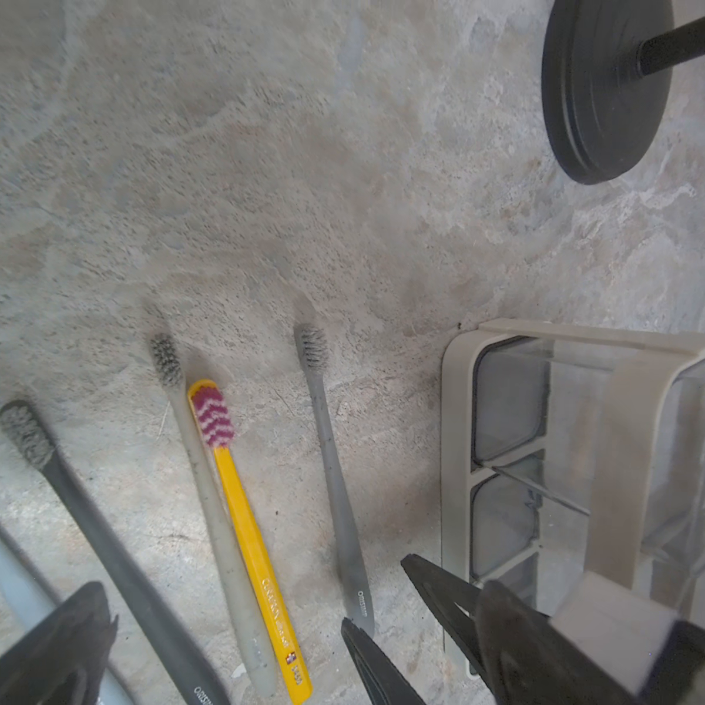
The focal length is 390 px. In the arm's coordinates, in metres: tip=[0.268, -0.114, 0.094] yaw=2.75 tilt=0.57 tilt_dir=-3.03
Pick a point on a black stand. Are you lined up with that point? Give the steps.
Black stand: at (614, 45)
Where the gripper would land: (204, 468)
Offset right in the image: about 0.232 m
Offset up in the image: about 0.185 m
Image right, in the arm's axes = (cos(yaw), sin(yaw)) = (cos(2.75), sin(2.75)) = (-0.924, 0.382)
Image up, in the arm's axes = (-sin(yaw), cos(yaw)) = (-0.382, -0.924)
Move = offset right * image right + offset up * image up = 0.232 * (-0.924, 0.382) + 0.185 * (-0.382, -0.924) = (-0.285, -0.082) m
New position = tip + move = (0.268, -0.114) + (-0.285, -0.082) = (-0.017, -0.196) m
Distance to move = sqrt((-0.285)^2 + (-0.082)^2) = 0.297 m
Lined up (within 0.02 m)? 0.297 >= 0.02, so no
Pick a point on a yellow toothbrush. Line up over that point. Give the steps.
Yellow toothbrush: at (207, 402)
Where the gripper would land: (204, 468)
Offset right in the image: about 0.000 m
Offset up in the image: about 0.028 m
Image right, in the arm's axes = (cos(yaw), sin(yaw)) = (cos(2.75), sin(2.75)) = (-0.924, 0.382)
Image up, in the arm's axes = (-sin(yaw), cos(yaw)) = (-0.382, -0.924)
Move = offset right * image right + offset up * image up = 0.000 * (-0.924, 0.382) + 0.028 * (-0.382, -0.924) = (-0.011, -0.026) m
New position = tip + move = (0.268, -0.114) + (-0.011, -0.026) = (0.257, -0.140) m
Distance to move = sqrt((-0.011)^2 + (-0.026)^2) = 0.028 m
Lined up to begin with (within 0.02 m)? 0.028 >= 0.02, so no
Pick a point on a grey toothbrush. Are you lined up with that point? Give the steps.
Grey toothbrush: at (309, 336)
Where the gripper would land: (204, 468)
Offset right in the image: about 0.052 m
Offset up in the image: about 0.046 m
Image right, in the arm's axes = (cos(yaw), sin(yaw)) = (cos(2.75), sin(2.75)) = (-0.924, 0.382)
Image up, in the arm's axes = (-sin(yaw), cos(yaw)) = (-0.382, -0.924)
Move = offset right * image right + offset up * image up = 0.052 * (-0.924, 0.382) + 0.046 * (-0.382, -0.924) = (-0.066, -0.023) m
New position = tip + move = (0.268, -0.114) + (-0.066, -0.023) = (0.202, -0.137) m
Distance to move = sqrt((-0.066)^2 + (-0.023)^2) = 0.070 m
Lined up (within 0.02 m)? 0.070 >= 0.02, so no
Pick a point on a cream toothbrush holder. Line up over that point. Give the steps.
Cream toothbrush holder: at (611, 434)
Where the gripper would land: (204, 468)
Offset right in the image: about 0.136 m
Offset up in the image: about 0.014 m
Image right, in the arm's axes = (cos(yaw), sin(yaw)) = (cos(2.75), sin(2.75)) = (-0.924, 0.382)
Image up, in the arm's axes = (-sin(yaw), cos(yaw)) = (-0.382, -0.924)
Move = offset right * image right + offset up * image up = 0.136 * (-0.924, 0.382) + 0.014 * (-0.382, -0.924) = (-0.131, 0.039) m
New position = tip + move = (0.268, -0.114) + (-0.131, 0.039) = (0.137, -0.075) m
Distance to move = sqrt((-0.131)^2 + 0.039^2) = 0.137 m
Lined up to begin with (within 0.02 m)? 0.137 >= 0.02, so no
